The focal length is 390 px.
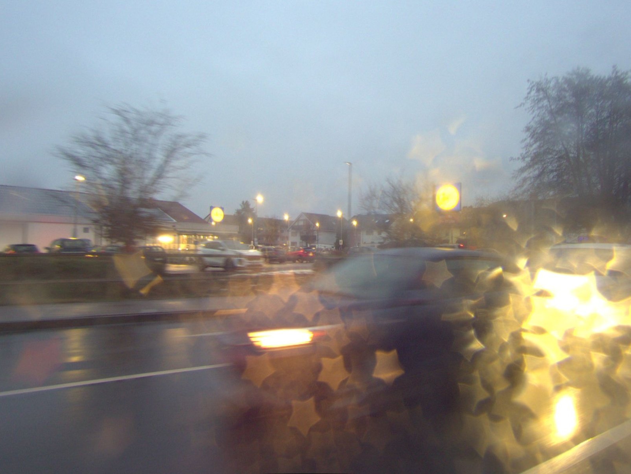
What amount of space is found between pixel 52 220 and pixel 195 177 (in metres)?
28.3

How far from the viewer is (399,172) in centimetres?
2597

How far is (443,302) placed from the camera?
149 inches

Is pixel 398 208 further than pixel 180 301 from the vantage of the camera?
Yes

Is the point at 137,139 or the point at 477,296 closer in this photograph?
the point at 477,296

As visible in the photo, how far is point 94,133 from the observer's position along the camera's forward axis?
14.2 metres

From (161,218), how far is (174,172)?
2055mm

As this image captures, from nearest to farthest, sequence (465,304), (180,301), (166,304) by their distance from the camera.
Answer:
(465,304), (166,304), (180,301)

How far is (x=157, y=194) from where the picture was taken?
659 inches

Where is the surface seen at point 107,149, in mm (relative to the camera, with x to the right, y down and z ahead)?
(-7723, -3134, 14358)

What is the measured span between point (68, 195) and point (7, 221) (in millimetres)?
26063

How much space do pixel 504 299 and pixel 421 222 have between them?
71.3ft

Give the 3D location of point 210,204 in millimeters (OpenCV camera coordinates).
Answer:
(-13773, -4125, 50826)

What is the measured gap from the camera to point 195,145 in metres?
16.2

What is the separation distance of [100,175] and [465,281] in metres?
15.2

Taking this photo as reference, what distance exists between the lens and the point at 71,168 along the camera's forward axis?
13.0 meters

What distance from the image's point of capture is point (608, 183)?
95.6 ft

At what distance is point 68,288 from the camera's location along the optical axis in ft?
45.9

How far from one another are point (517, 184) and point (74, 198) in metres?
34.6

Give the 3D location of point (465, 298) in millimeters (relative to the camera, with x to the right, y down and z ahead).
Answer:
(1559, 610, 4046)

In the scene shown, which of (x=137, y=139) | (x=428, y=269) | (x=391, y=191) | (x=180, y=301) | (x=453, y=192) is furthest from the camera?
(x=453, y=192)

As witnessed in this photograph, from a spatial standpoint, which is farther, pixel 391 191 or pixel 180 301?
pixel 391 191

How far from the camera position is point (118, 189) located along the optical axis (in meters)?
15.3
